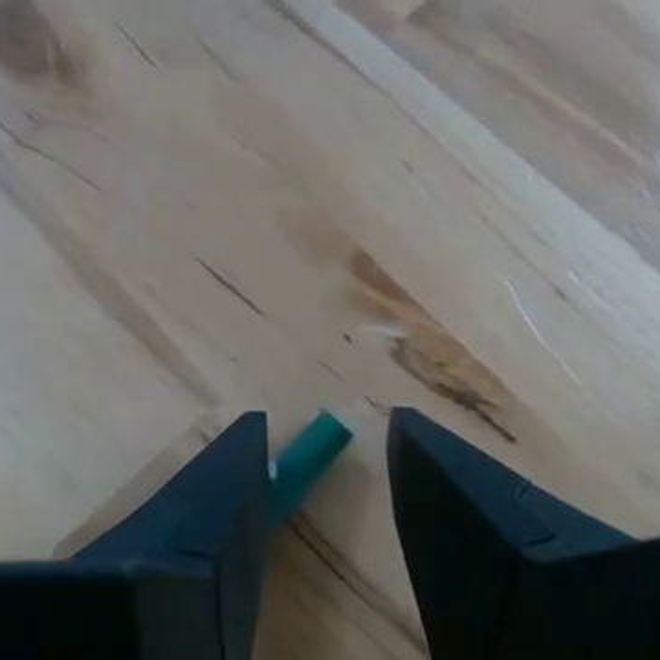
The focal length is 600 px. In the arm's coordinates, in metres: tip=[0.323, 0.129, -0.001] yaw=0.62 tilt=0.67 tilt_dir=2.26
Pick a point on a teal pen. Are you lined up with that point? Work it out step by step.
Teal pen: pixel (308, 450)
Spot straight below the gripper: (326, 439)
Offset right in the picture ≈ -0.003 m
Offset up in the picture ≈ -0.002 m
Picture right, in the arm's axes = (cos(yaw), sin(yaw)) = (cos(0.62), sin(0.62)) = (0.814, 0.581)
Picture up, in the arm's axes = (-sin(yaw), cos(yaw)) = (-0.581, 0.814)
Move = offset right × picture right + offset up × picture up = -0.003 × (0.814, 0.581) + (-0.002) × (-0.581, 0.814) = (-0.001, -0.003) m
New position = tip + move = (0.323, 0.129) + (-0.001, -0.003) = (0.322, 0.126) m
Distance to move = √((-0.001)² + (-0.003)²) = 0.003 m
Lined up (within 0.02 m)? 0.003 < 0.02, so yes
